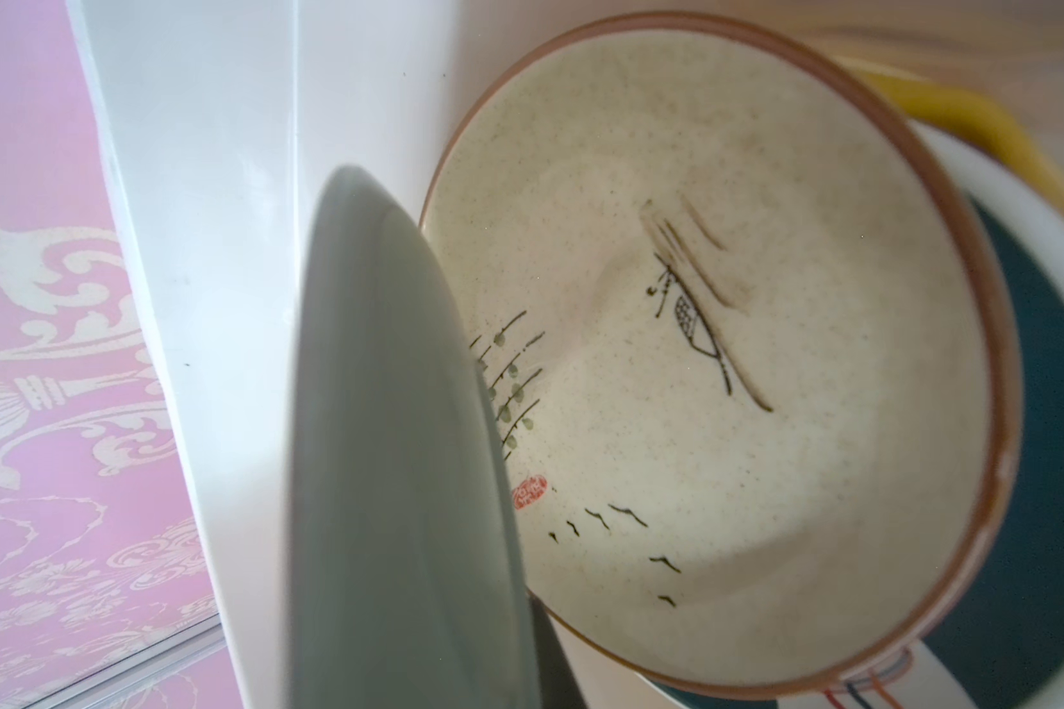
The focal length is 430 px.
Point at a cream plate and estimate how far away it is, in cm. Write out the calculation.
Location: (707, 366)
Endpoints: (498, 415), (964, 278)
Apparent size = √((964 - 498)² + (415 - 278)²) = 486 px
Real size ≈ 14.4 cm
Distance from the camera = focal length × real size / apparent size = 430 × 14.4 / 486 = 12.7 cm
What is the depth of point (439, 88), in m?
0.144
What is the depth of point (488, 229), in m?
0.164
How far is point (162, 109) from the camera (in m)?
0.118
